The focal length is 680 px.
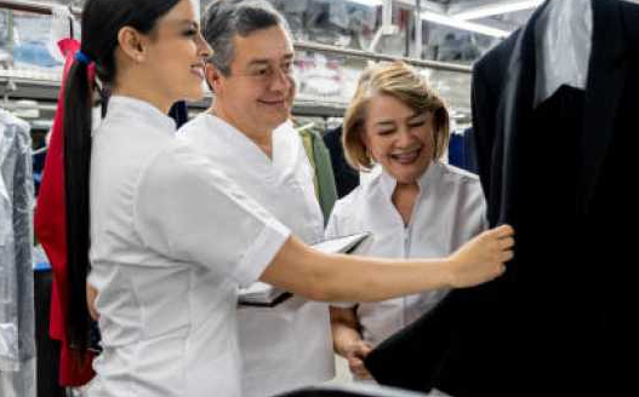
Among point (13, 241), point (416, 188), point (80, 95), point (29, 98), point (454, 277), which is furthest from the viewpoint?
point (29, 98)

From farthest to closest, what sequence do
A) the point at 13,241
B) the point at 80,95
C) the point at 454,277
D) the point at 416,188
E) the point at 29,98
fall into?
the point at 29,98, the point at 13,241, the point at 416,188, the point at 80,95, the point at 454,277

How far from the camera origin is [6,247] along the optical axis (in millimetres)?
2610

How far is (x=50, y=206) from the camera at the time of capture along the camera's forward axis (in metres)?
1.39

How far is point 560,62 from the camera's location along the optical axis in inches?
41.4

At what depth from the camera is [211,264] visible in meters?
1.11

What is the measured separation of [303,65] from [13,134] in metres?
2.34

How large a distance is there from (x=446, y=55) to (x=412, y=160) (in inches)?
251

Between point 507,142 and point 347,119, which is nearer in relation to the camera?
point 507,142

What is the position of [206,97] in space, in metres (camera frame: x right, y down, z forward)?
(-0.56, -0.51, 3.39)

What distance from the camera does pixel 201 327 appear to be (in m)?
1.19

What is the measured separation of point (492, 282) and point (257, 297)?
1.44ft

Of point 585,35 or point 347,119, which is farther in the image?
point 347,119

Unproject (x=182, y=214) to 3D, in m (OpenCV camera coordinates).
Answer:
(-0.22, 0.03, 1.09)

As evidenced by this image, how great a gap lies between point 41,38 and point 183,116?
205 cm

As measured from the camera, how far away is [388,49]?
13.3 feet

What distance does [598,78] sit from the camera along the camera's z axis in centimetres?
98

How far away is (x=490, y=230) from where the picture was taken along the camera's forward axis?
1052mm

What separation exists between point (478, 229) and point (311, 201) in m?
0.38

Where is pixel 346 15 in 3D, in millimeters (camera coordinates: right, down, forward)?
(247, -1697, 6209)

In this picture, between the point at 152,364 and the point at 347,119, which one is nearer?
the point at 152,364

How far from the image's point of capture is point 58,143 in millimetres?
1332

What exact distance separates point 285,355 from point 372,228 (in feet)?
1.20
